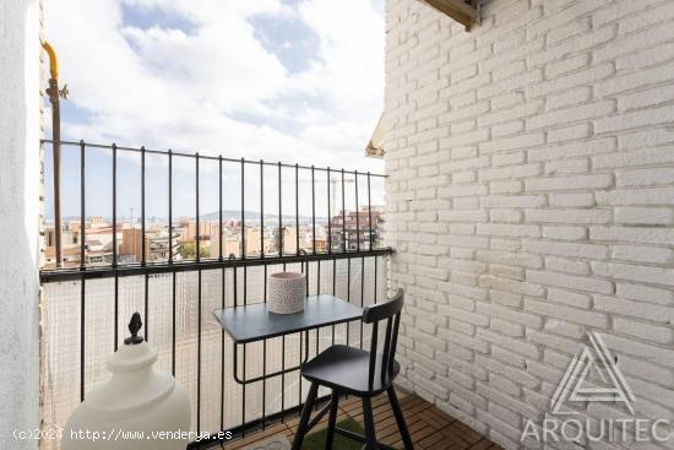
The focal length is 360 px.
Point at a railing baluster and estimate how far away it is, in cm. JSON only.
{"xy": [197, 299], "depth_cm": 156.7}
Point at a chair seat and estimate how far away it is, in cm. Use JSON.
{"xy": [347, 370], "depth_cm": 134.5}
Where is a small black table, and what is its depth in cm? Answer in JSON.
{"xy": [282, 325], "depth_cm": 132.2}
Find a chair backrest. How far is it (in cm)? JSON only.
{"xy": [389, 337], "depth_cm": 127.3}
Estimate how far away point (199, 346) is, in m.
1.578
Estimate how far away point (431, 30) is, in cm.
185.0
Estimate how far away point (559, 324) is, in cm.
136.5
